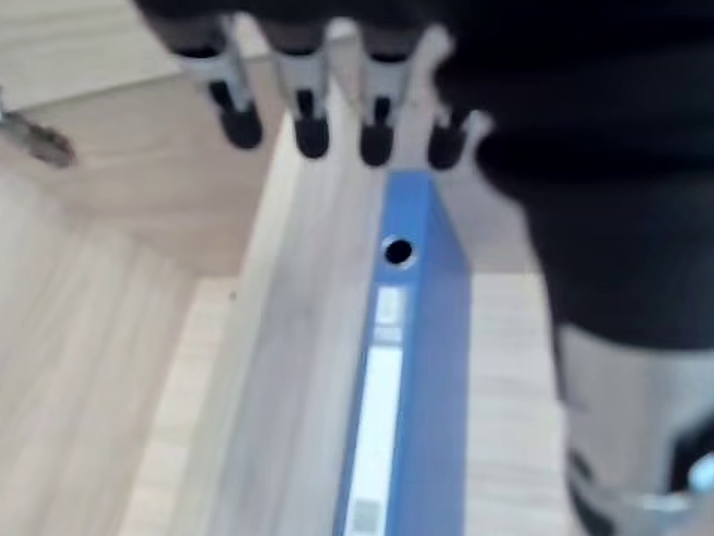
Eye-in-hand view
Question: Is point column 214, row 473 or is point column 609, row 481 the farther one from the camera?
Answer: point column 214, row 473

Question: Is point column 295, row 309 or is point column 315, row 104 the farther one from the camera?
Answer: point column 295, row 309

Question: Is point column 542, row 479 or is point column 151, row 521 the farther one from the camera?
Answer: point column 151, row 521

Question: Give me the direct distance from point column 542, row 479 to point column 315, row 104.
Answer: ~428 mm

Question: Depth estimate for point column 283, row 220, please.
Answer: ~219 mm

